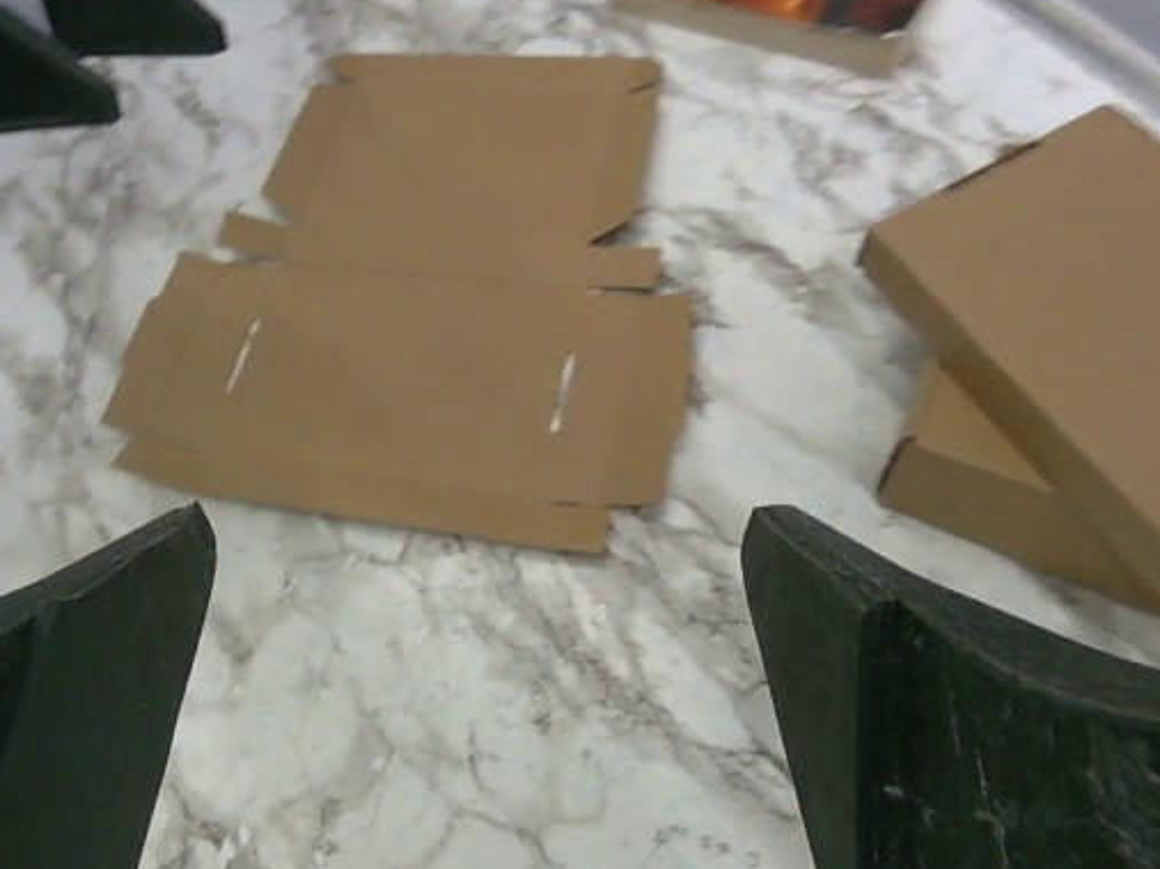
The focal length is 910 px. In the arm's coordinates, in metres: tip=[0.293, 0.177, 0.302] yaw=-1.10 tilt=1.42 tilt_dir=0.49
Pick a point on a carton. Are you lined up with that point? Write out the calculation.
Carton: at (425, 358)
Where the gripper would land if lowered vertically: (592, 782)
Offset right in the image ≈ -0.082 m
Offset up in the image ≈ 0.228 m
Image right, in the arm's axes = (cos(yaw), sin(yaw)) = (cos(-1.10), sin(-1.10)) = (0.454, -0.891)
Image up, in the arm's axes = (-sin(yaw), cos(yaw)) = (0.891, 0.454)
Move = offset right · image right + offset up · image up = -0.082 · (0.454, -0.891) + 0.228 · (0.891, 0.454) = (0.166, 0.177) m
New position = tip + move = (0.293, 0.177) + (0.166, 0.177) = (0.459, 0.354) m
Length of the move = √(0.166² + 0.177²) = 0.243 m
Lined up (within 0.02 m)? 0.243 ≥ 0.02, so no
